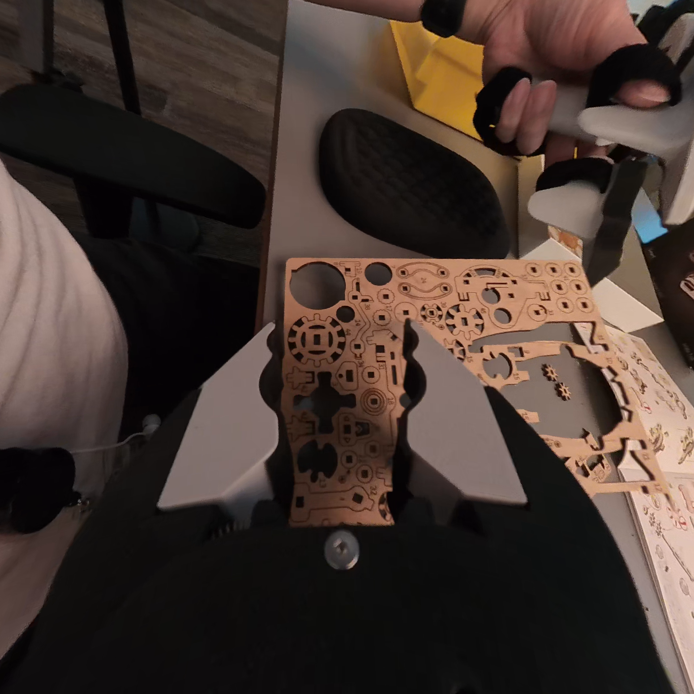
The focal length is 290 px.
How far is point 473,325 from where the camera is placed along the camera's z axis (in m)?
0.17

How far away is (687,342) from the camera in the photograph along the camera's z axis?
1.222ft

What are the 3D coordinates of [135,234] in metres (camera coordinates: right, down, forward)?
(-0.616, -0.328, 0.847)

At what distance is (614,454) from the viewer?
9.37 inches

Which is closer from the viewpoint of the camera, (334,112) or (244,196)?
(334,112)

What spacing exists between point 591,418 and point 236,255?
102.5cm

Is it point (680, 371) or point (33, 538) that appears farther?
point (680, 371)

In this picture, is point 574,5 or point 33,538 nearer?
point 33,538

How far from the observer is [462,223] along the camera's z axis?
242mm

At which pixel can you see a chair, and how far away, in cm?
[112,150], 27.4 cm

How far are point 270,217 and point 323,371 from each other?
0.359 ft

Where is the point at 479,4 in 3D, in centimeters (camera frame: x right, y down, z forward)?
(8.7, -22.4, 19.0)

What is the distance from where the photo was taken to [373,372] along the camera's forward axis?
0.15 metres

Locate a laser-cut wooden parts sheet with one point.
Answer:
(432, 296)

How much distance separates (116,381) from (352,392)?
0.15 m

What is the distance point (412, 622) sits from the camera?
4.2cm

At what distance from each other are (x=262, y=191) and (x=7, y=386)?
293 mm

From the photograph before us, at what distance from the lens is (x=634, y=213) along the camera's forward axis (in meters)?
0.53

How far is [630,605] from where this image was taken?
0.05m
